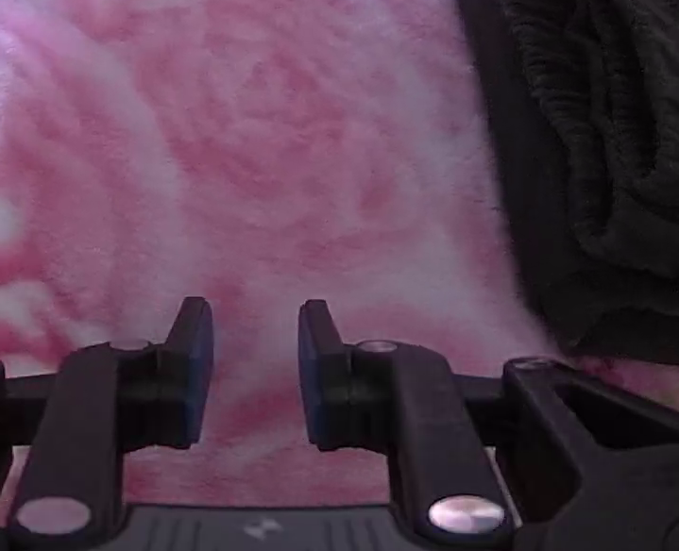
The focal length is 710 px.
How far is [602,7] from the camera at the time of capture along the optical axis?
22.1 cm

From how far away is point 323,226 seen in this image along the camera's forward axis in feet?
0.698

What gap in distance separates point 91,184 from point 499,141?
0.492 feet

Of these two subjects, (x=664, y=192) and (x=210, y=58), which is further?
(x=210, y=58)

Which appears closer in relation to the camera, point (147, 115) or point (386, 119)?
point (147, 115)

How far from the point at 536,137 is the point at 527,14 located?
0.051 m

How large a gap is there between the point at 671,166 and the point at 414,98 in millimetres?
105

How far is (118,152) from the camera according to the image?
7.52 inches

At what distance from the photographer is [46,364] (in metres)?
0.157

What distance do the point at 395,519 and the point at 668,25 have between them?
8.27 inches

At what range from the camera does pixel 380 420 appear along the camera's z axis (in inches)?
4.10

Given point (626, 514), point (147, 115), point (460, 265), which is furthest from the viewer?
point (460, 265)

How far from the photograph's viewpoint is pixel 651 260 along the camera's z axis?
203mm

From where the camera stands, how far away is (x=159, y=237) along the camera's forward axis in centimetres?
18.6

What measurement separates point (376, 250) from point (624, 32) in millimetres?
112

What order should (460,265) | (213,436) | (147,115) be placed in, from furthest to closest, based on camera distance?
(460,265) > (147,115) > (213,436)

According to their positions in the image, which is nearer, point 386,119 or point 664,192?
point 664,192

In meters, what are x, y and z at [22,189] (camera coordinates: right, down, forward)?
(-0.083, -0.021, 0.171)

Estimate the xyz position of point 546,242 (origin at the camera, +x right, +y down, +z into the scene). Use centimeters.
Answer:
(6.8, -0.9, 22.9)

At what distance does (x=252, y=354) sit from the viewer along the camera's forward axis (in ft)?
0.603

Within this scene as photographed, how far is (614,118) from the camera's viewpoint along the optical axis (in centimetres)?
21.3

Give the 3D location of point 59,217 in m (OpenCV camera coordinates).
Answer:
(-0.072, -0.014, 0.174)
